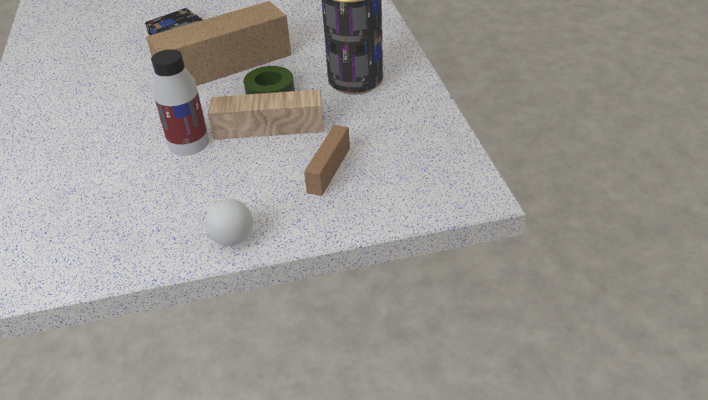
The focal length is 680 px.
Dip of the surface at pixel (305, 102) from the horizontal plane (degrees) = 2
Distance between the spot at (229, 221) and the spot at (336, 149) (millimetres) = 142
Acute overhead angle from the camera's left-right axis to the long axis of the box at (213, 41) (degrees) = 30
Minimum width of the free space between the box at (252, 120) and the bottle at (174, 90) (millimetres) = 5
